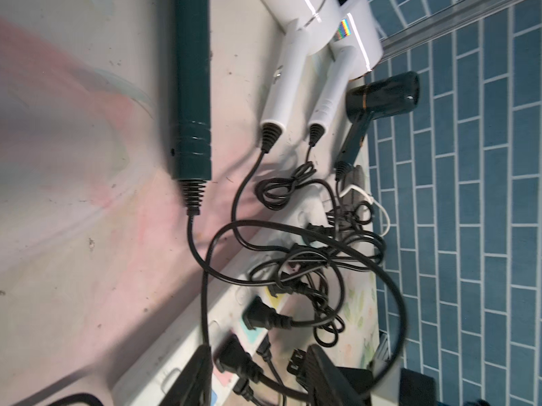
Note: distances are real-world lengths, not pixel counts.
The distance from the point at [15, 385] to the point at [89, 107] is 164 mm.
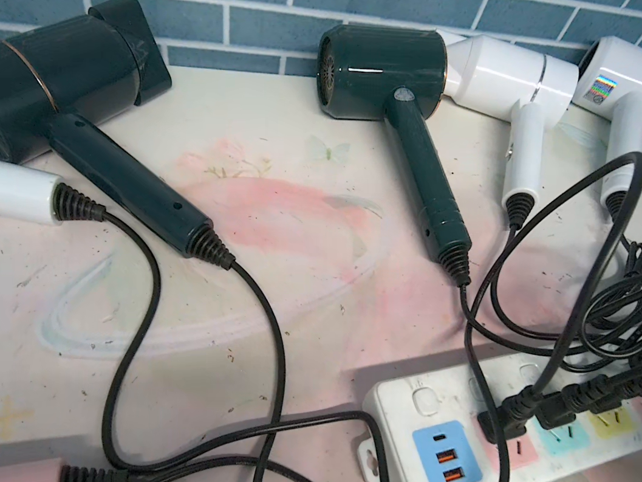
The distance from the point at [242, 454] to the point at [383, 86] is 324 mm.
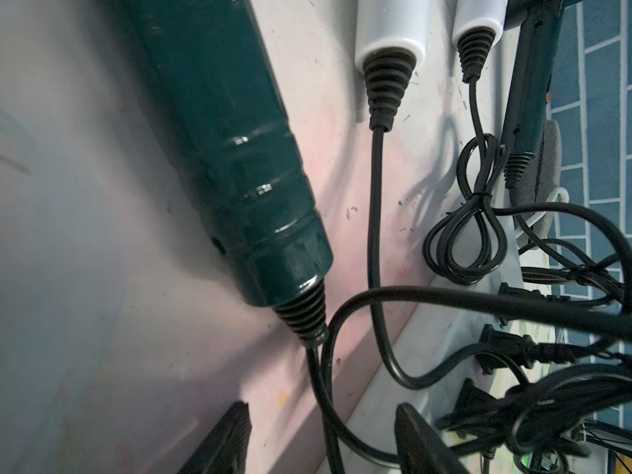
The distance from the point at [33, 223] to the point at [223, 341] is 55 mm.
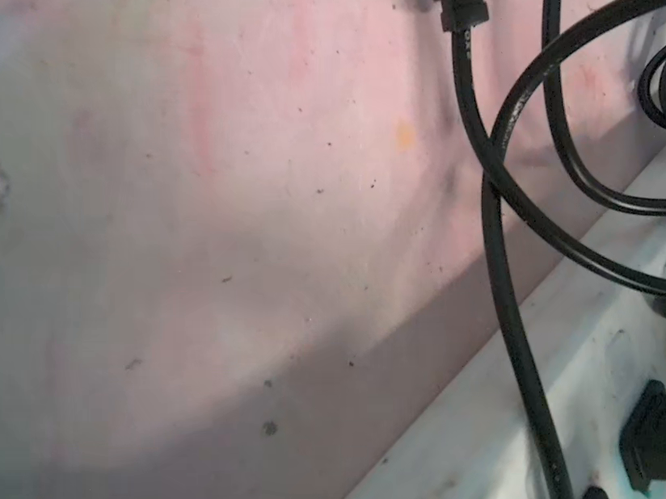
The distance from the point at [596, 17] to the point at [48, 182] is 111 mm.
